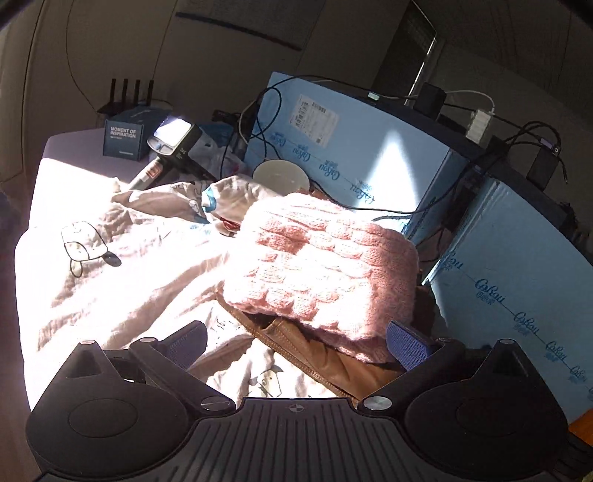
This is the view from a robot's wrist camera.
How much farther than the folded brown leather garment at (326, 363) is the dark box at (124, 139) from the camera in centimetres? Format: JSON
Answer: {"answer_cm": 26.7}
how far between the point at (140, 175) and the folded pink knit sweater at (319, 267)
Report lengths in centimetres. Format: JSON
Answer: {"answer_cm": 37.1}
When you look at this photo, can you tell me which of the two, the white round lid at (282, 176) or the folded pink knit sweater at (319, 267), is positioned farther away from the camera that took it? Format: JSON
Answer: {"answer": "white round lid"}
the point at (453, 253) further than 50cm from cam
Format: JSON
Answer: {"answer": false}
